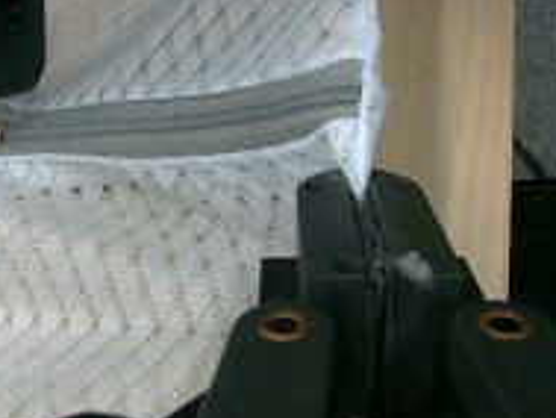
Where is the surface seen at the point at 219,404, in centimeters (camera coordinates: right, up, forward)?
(-0.5, -1.7, 5.8)

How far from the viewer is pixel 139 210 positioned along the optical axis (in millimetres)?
140

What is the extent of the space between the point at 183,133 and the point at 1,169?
0.043 meters

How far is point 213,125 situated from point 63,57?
2.24 inches

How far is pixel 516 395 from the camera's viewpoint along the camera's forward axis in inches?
2.24

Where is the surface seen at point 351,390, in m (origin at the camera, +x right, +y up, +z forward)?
(0.009, -0.022, 0.077)

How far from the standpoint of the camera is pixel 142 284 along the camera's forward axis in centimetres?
11.8

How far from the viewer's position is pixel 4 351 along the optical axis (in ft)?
0.427

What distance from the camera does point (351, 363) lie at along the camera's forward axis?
7.7cm

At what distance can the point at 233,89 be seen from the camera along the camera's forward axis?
144 mm

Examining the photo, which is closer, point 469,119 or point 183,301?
point 183,301

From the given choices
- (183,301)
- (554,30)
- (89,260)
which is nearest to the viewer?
(183,301)

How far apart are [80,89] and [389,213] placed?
10.1 cm

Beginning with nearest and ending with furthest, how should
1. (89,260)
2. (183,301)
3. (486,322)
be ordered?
(486,322), (183,301), (89,260)

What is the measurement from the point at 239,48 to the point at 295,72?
0.021m

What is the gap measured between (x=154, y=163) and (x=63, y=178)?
0.83 inches

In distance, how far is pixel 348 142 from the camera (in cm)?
11.5

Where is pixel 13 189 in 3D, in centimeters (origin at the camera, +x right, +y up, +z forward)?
(-5.9, 0.4, 14.3)

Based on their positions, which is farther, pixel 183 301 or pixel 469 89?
pixel 469 89

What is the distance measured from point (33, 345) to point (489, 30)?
0.418ft

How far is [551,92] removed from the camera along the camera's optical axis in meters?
0.860

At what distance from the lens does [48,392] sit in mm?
105

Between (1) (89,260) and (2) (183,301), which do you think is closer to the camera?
(2) (183,301)
